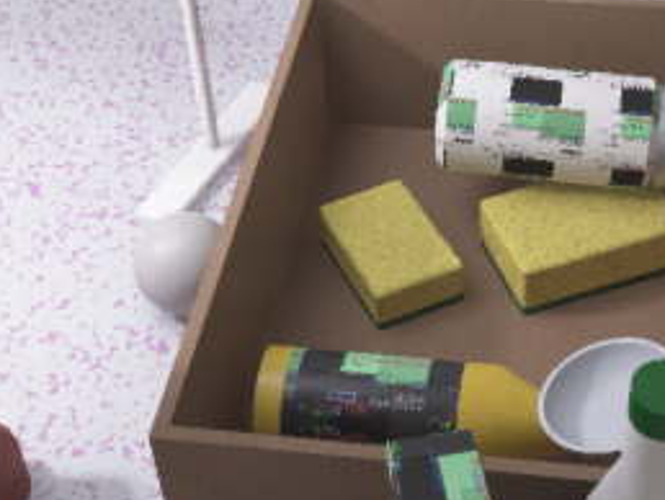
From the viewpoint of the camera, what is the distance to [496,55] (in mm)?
1018

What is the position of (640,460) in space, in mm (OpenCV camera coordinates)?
(127, 87, 606)

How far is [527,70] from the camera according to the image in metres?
0.93

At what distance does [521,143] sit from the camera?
0.92 m

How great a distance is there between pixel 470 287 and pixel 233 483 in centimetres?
26.7

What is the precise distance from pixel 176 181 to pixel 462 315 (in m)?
0.23

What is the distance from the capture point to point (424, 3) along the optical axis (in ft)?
3.28

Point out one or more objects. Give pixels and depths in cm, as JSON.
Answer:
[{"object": "bottle", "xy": [398, 400], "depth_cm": 81.2}, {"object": "sponge", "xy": [581, 240], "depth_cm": 92.4}]

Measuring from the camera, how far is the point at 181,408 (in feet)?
2.50

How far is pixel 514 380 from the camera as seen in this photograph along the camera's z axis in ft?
2.69

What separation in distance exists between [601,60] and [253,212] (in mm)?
282

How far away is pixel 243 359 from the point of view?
2.901ft

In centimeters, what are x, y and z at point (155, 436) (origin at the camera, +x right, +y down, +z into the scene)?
(-8.7, 9.2, 73.5)

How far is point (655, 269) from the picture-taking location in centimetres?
94.5
